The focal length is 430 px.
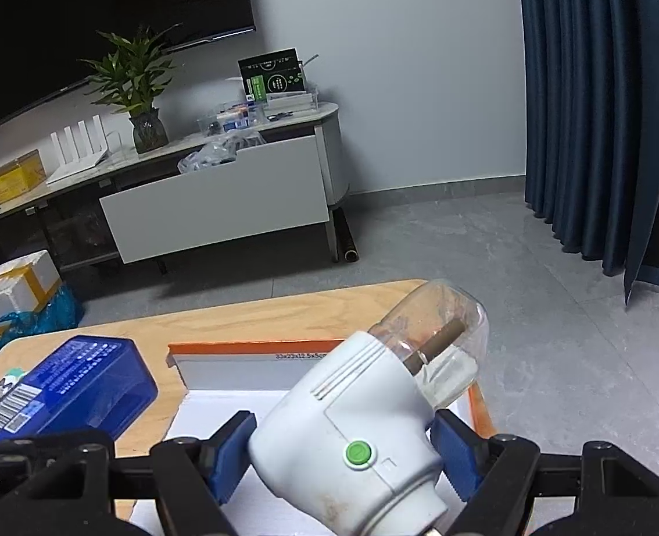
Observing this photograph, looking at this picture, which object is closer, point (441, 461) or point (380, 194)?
point (441, 461)

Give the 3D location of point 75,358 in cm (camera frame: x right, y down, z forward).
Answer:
(-11.6, 3.8, 17.0)

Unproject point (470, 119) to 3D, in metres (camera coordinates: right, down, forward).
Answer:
(0.503, -0.550, 1.452)

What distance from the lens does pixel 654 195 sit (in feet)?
2.479

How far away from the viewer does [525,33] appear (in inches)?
46.55

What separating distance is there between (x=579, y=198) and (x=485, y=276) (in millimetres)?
370

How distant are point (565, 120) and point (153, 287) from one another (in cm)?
140.9

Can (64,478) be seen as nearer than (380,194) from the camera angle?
Yes

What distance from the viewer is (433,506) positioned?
94 mm

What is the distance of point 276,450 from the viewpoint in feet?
0.358

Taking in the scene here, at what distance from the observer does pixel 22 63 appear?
45.96 inches

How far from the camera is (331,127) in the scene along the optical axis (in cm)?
119.1

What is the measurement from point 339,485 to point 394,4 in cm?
150.3

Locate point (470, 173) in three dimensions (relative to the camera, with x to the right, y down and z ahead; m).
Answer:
(0.531, -0.367, 1.567)

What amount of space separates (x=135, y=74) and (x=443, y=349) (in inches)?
51.74

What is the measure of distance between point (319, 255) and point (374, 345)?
1260 millimetres

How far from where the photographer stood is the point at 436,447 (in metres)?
0.112

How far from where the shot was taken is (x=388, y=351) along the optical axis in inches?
4.54

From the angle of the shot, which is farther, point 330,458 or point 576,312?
point 576,312

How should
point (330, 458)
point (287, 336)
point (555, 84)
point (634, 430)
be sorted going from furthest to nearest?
1. point (555, 84)
2. point (634, 430)
3. point (287, 336)
4. point (330, 458)

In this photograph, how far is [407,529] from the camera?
0.091 metres

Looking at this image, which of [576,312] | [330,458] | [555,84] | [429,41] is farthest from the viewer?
[429,41]

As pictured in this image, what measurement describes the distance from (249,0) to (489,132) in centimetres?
95.5
